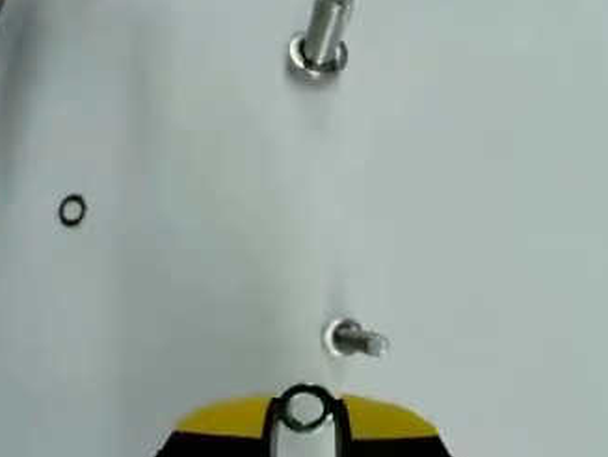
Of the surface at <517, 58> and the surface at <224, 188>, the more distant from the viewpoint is the surface at <517, 58>.
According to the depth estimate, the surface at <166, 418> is 0.178 metres from the camera.
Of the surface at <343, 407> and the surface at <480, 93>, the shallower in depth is the surface at <343, 407>.
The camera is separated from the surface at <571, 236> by 0.239 metres.
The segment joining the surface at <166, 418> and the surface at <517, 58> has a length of 0.353 metres.
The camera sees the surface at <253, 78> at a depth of 0.225 metres.
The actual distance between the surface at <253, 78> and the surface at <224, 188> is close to 0.072 metres.
